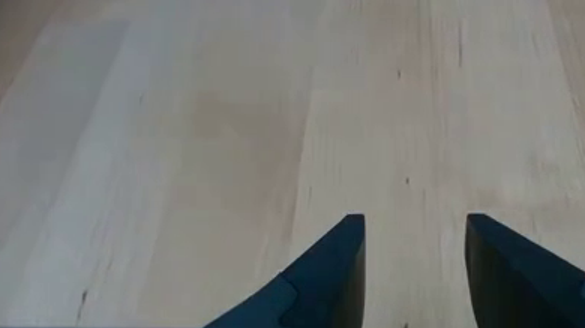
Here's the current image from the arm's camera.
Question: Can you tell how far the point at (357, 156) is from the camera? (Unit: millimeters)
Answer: 167 mm

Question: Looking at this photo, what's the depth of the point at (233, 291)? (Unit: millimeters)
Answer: 154 mm

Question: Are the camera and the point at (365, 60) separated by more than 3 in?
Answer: yes

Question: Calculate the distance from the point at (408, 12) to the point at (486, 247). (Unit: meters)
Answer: 0.136 m

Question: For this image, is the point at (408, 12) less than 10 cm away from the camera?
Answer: no

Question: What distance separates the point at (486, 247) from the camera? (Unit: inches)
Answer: 3.4 in

